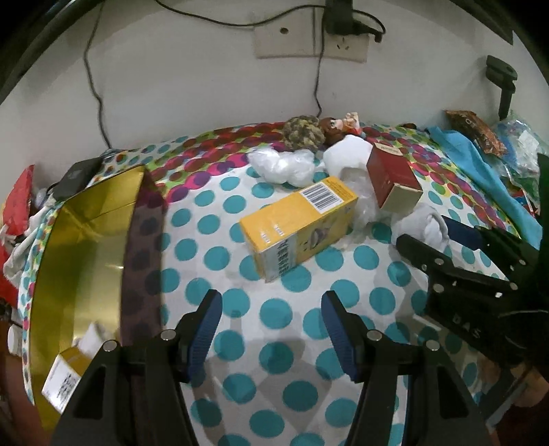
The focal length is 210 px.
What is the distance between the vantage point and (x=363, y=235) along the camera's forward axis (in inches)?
7.30

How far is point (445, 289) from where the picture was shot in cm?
8.6

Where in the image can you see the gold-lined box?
(85, 240)

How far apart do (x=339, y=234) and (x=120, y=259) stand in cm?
21.9

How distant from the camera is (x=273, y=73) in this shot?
9.81 inches

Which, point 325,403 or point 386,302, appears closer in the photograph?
point 325,403

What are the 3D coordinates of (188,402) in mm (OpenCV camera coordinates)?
(-62, 125, 113)

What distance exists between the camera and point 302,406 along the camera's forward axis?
11.1cm

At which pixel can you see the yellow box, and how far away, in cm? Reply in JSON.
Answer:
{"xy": [298, 226], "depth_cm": 13.4}

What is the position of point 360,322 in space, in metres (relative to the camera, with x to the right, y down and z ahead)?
(0.040, 0.039, 0.083)

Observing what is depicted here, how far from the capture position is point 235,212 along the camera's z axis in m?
0.210

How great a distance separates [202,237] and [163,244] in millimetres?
44

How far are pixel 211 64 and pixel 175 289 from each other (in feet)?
0.994

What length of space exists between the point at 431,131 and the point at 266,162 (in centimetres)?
35.2

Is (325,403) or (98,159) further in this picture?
(98,159)

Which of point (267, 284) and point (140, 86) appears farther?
point (140, 86)

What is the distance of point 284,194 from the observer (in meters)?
0.221

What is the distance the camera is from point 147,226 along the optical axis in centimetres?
16.8

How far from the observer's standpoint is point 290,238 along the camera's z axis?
0.134 metres
